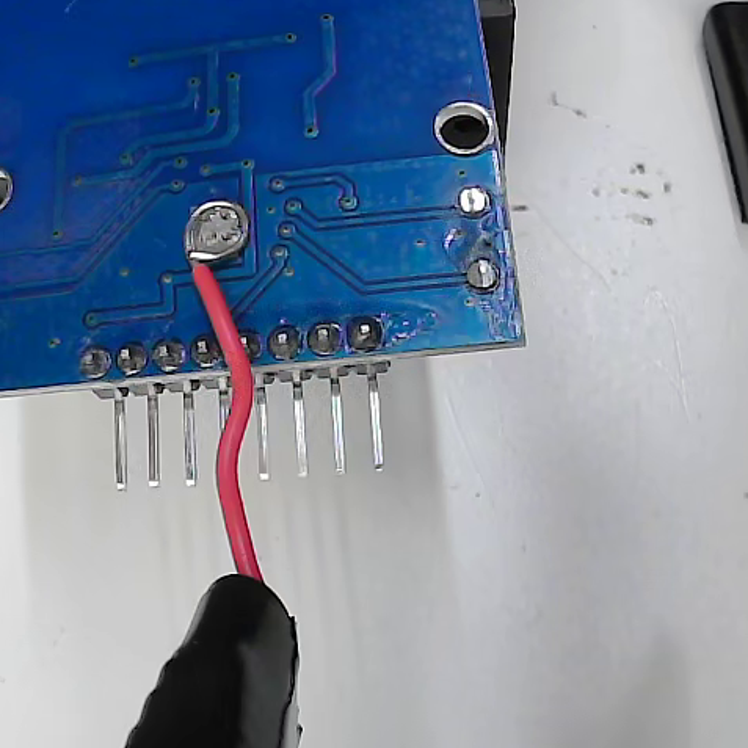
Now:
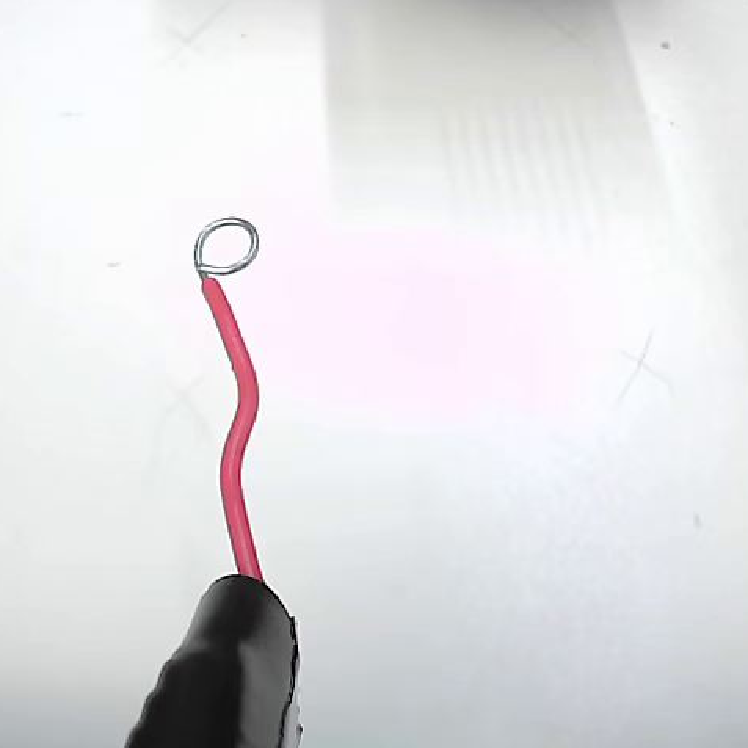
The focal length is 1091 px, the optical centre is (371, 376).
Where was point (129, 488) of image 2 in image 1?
out of view
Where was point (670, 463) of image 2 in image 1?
out of view
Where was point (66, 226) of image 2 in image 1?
out of view
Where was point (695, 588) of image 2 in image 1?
out of view
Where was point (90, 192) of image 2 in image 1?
out of view
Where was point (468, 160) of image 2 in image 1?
[182, 576]
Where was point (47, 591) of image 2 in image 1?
out of view
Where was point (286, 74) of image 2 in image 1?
out of view
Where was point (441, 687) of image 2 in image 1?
out of view
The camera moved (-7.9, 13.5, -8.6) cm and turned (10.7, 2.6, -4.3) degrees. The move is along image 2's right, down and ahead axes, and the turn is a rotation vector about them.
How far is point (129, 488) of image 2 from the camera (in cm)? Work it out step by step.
Same point in image 1: out of view, so can't triangulate
Estimated depth: about 25.2 cm
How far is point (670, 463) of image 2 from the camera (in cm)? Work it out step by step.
Same point in image 1: out of view, so can't triangulate
Estimated depth: about 25.0 cm
